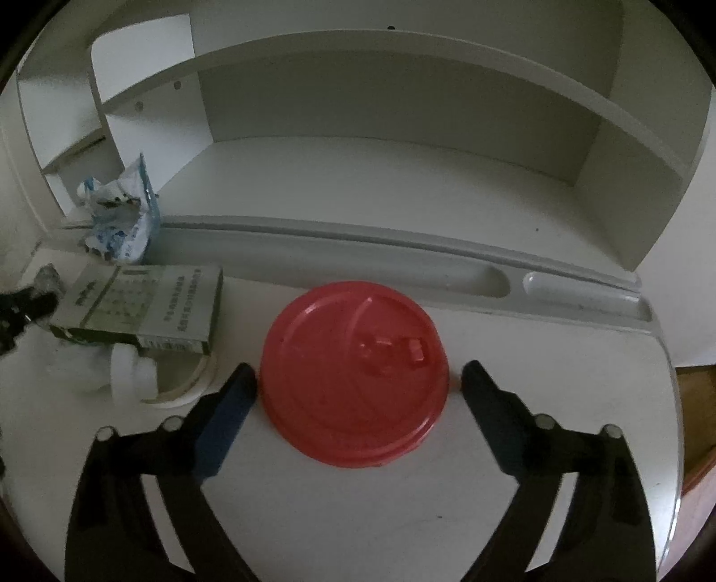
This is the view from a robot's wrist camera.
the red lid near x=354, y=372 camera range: 11.8cm
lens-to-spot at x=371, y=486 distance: 10.8cm
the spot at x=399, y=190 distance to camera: 23.5cm
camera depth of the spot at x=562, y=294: 17.2cm
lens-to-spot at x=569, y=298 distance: 17.0cm
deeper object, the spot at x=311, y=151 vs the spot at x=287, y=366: the spot at x=311, y=151
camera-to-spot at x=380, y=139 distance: 27.2cm
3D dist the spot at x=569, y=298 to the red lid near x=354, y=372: 18.0cm
